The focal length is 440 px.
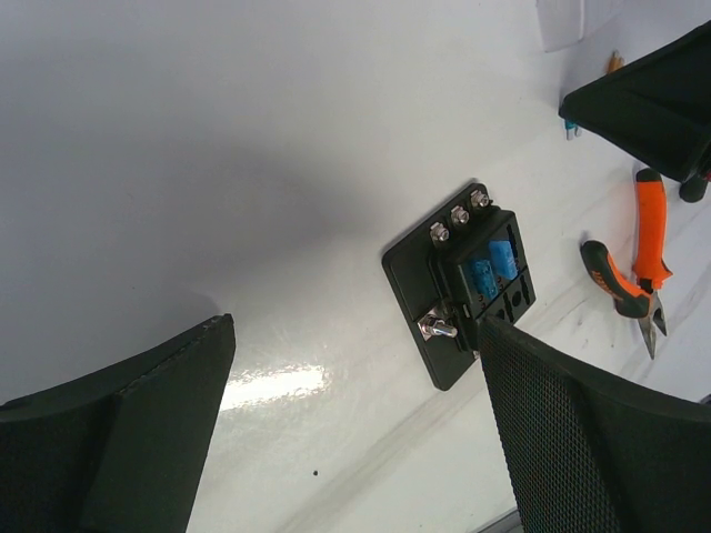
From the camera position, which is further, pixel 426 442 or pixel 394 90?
pixel 426 442

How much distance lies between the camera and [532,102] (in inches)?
9.19

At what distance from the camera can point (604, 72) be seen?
0.895 ft

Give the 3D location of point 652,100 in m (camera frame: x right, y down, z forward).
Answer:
(0.144, -0.082, 0.209)

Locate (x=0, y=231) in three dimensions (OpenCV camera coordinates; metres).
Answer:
(-0.092, -0.010, 0.111)

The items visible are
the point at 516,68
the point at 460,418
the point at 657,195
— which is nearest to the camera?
the point at 516,68

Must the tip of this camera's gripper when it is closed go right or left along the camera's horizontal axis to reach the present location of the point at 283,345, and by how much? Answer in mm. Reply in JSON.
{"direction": "left", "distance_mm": 21}

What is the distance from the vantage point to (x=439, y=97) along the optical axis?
0.192 metres

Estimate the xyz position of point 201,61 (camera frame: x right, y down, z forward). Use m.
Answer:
(-0.047, -0.064, 0.132)

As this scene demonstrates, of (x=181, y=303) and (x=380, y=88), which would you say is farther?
(x=380, y=88)

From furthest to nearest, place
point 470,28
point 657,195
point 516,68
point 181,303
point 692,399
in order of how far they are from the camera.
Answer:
point 692,399 → point 657,195 → point 516,68 → point 470,28 → point 181,303

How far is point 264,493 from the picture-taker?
174 mm

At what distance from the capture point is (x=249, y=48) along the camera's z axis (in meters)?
0.140

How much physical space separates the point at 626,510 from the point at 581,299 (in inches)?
10.38

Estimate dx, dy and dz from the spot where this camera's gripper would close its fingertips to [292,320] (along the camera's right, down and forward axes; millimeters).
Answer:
(-18, 2, 18)

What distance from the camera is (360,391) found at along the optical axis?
195 millimetres

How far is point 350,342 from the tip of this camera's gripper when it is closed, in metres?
0.040

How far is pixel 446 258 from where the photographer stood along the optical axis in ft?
0.642

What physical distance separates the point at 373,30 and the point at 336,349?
127mm

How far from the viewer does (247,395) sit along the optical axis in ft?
0.530

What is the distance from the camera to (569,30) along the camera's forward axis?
0.786ft

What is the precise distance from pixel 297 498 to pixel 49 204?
0.146 m

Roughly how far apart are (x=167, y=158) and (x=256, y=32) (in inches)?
1.99

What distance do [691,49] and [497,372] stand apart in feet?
0.575

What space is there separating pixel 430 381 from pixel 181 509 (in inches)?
5.52

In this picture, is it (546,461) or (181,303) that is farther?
(181,303)

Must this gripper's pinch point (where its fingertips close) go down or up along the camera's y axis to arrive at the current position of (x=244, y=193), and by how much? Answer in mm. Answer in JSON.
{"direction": "up", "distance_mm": 43}
